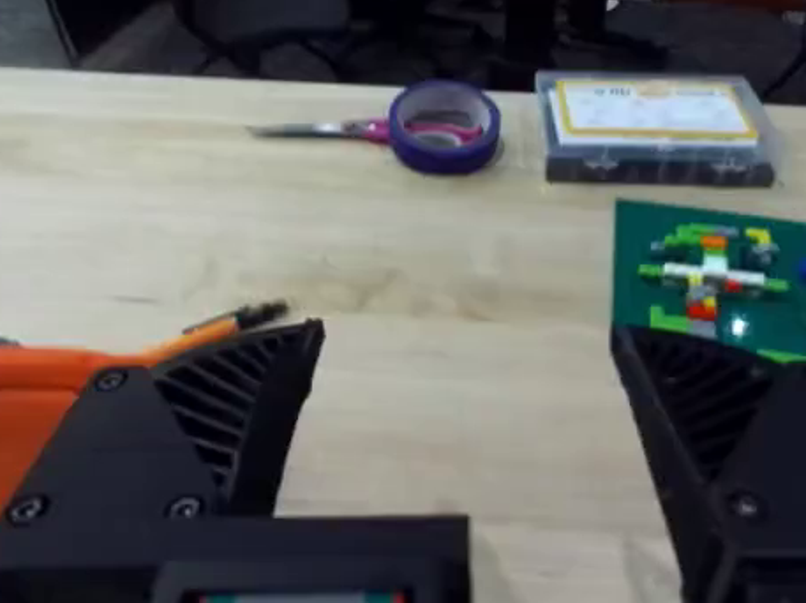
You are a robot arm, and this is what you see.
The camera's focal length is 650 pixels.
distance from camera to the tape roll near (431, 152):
52.3cm
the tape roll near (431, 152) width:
9.2cm
